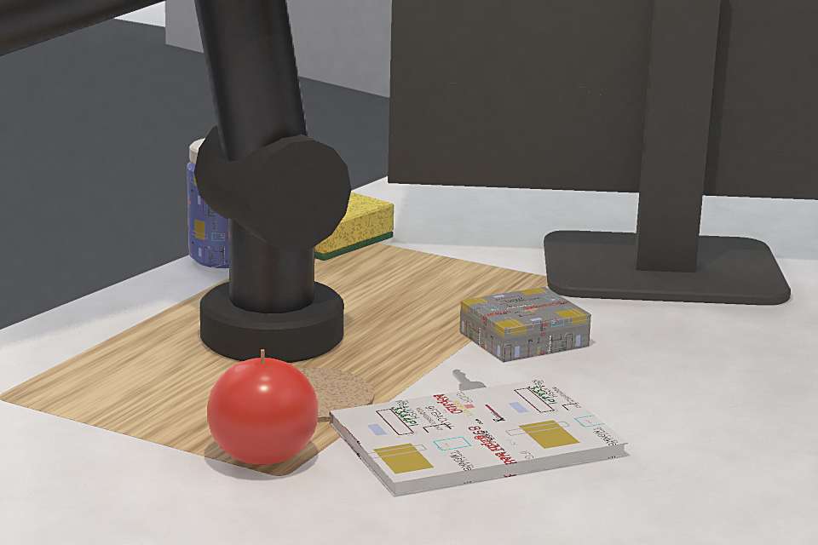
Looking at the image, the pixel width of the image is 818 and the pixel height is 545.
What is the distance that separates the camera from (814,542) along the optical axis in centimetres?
104.1

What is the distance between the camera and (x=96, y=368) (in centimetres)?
127.7

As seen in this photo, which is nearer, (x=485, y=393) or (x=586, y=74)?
(x=485, y=393)

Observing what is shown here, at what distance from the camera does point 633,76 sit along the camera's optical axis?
146.7cm

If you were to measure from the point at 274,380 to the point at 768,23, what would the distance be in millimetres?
615

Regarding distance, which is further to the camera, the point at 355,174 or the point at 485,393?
the point at 355,174

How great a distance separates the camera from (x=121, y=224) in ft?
15.265

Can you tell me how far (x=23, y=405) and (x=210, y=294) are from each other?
19.9 centimetres

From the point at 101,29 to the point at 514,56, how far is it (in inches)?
239.60

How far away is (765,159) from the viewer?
1.487 meters

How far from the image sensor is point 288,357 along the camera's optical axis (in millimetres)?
1291

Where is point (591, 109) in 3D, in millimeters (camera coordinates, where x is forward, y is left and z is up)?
(1479, -167, 149)

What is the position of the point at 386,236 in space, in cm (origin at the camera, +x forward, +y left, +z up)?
(159.5, 2.2, 3.6)

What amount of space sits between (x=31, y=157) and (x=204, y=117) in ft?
2.539

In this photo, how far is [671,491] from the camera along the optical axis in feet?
3.620

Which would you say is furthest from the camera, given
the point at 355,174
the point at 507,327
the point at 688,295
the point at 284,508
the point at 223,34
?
the point at 355,174

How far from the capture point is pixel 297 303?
1309 millimetres
